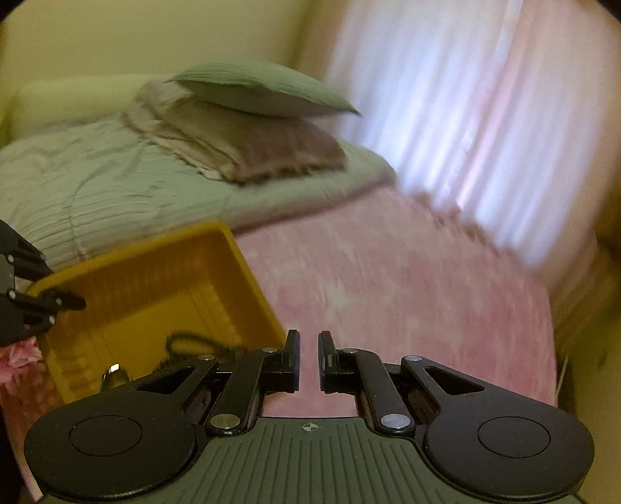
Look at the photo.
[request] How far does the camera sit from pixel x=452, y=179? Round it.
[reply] 154 cm
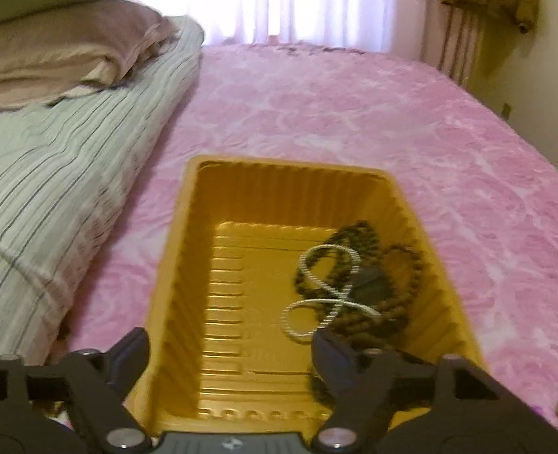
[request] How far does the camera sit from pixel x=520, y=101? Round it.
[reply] 163 cm
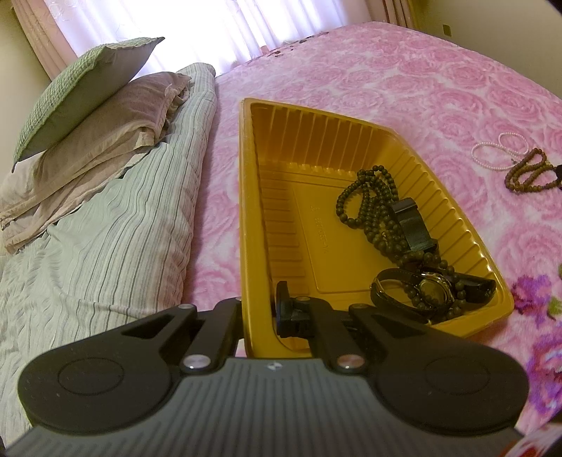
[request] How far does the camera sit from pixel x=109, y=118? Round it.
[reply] 44 cm
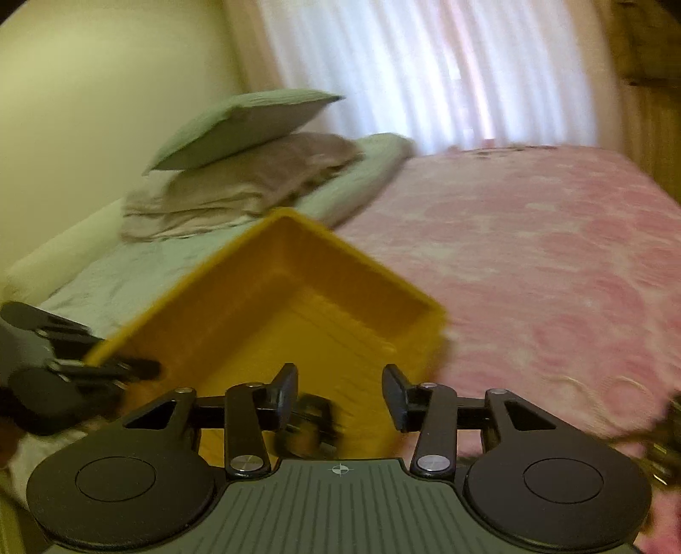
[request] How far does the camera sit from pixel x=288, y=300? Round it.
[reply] 33 cm
